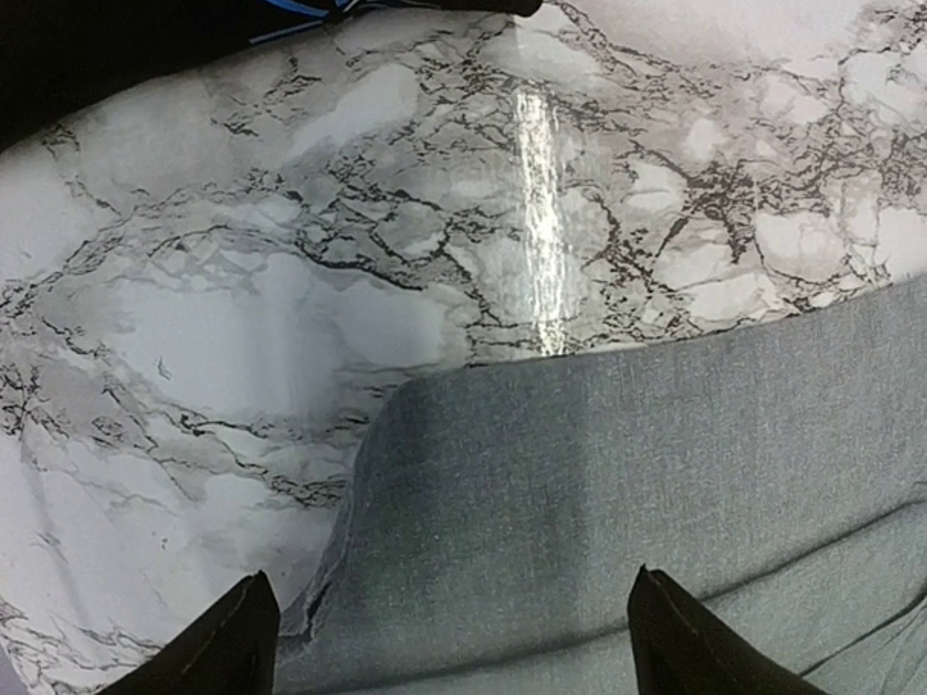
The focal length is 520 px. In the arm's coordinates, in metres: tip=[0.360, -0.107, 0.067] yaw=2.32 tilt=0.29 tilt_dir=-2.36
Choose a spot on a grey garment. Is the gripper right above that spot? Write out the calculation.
Grey garment: pixel (518, 488)
Going straight down, the gripper lands at: (455, 486)
Gap right in the picture ~ 0.020 m
Gap up in the picture ~ -0.001 m
Picture right, in the arm's axes = (cos(yaw), sin(yaw)) = (cos(2.32), sin(2.32)) = (-0.681, 0.732)
Picture up, in the arm's axes = (-sin(yaw), cos(yaw)) = (-0.732, -0.681)
Move = gap right * picture right + gap up * picture up = 0.020 * (-0.681, 0.732) + (-0.001) * (-0.732, -0.681) = (-0.013, 0.015) m
Goal = tip + move = (0.360, -0.107) + (-0.013, 0.015) = (0.347, -0.092) m
Distance to move = sqrt((-0.013)**2 + 0.015**2) = 0.01985 m
Lined up (within 0.02 m)? 0.01985 < 0.02, so yes
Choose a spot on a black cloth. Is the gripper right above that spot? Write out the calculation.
Black cloth: pixel (52, 37)
Going straight down, the gripper lands at: (455, 486)
Gap right in the picture ~ -0.121 m
Gap up in the picture ~ 0.146 m
Picture right, in the arm's axes = (cos(yaw), sin(yaw)) = (cos(2.32), sin(2.32)) = (-0.681, 0.732)
Picture up, in the arm's axes = (-sin(yaw), cos(yaw)) = (-0.732, -0.681)
Move = gap right * picture right + gap up * picture up = -0.121 * (-0.681, 0.732) + 0.146 * (-0.732, -0.681) = (-0.024, -0.188) m
Goal = tip + move = (0.360, -0.107) + (-0.024, -0.188) = (0.336, -0.295) m
Distance to move = sqrt((-0.024)**2 + (-0.188)**2) = 0.190 m
Lined up (within 0.02 m)? 0.190 >= 0.02, so no
